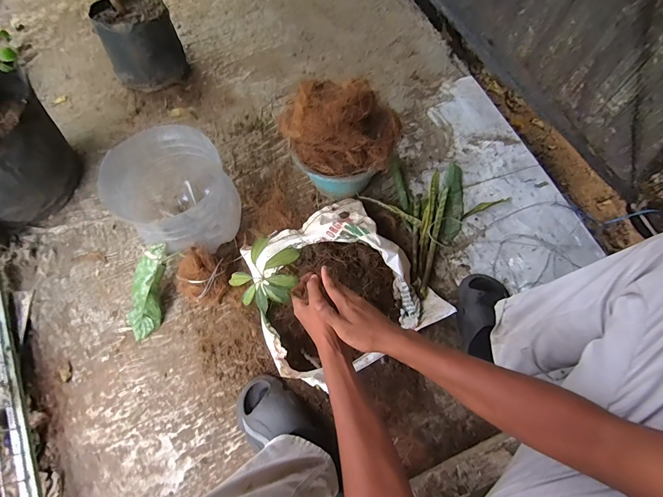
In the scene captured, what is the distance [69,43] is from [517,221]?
163.9cm

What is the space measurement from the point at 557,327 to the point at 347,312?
1.076ft

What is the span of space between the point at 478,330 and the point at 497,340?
77mm

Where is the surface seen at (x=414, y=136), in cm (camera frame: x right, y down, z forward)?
(25.2, -34.1, 103.3)

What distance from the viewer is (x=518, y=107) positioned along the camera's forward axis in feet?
6.461

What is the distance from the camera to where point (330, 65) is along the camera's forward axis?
3.875 feet

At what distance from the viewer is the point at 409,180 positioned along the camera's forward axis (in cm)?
96.7

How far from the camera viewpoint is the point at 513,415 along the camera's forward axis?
1.331ft

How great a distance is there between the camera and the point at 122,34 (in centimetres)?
94.0

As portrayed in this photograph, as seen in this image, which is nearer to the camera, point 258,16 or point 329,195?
point 329,195

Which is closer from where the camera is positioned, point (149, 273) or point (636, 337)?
point (636, 337)

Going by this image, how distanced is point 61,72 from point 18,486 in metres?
1.242

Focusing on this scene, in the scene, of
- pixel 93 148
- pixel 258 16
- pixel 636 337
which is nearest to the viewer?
pixel 636 337

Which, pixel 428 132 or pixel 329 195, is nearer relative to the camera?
pixel 329 195

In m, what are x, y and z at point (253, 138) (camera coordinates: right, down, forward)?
(-0.241, -0.342, 1.050)

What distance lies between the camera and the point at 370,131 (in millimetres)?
793

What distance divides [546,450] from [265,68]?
1264mm

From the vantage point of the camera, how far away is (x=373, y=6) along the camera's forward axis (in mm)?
1333

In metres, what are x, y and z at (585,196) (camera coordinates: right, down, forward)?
(1.302, -0.264, 1.732)

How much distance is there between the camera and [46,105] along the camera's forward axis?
3.730 feet

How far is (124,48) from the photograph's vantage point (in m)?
0.974

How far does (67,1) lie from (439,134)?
1.537 meters

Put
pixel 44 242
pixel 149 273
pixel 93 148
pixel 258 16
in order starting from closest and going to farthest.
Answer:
pixel 149 273 → pixel 44 242 → pixel 93 148 → pixel 258 16
